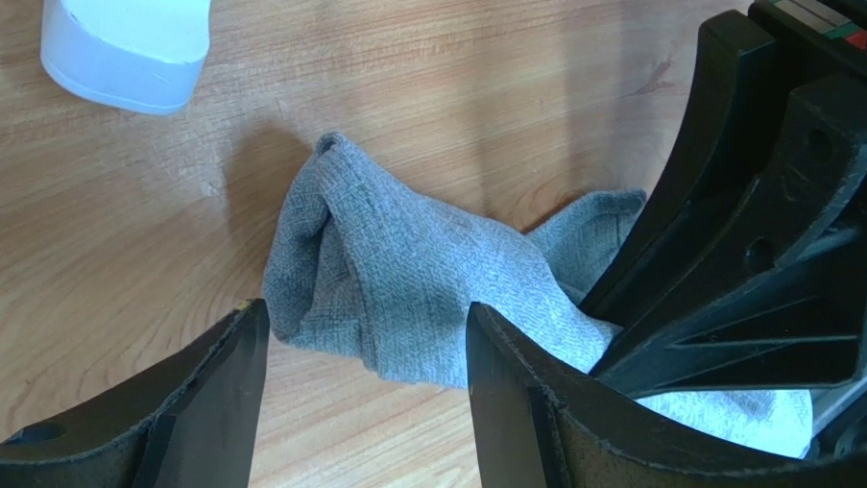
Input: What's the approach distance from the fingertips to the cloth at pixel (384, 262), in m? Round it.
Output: Approximately 0.01 metres.
